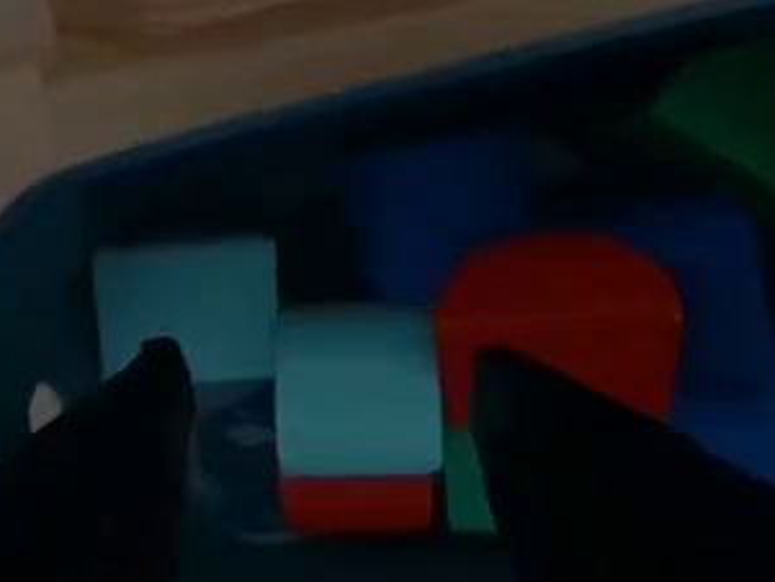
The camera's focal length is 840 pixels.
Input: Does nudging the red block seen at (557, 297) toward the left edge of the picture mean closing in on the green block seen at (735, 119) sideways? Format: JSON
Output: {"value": "no"}
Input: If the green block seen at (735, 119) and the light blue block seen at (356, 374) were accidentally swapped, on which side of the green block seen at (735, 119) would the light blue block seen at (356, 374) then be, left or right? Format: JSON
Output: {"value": "right"}
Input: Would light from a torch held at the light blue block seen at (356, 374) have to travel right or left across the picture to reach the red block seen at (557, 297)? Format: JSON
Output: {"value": "right"}
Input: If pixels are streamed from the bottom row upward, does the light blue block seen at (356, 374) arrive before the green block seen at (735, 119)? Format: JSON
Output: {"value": "yes"}
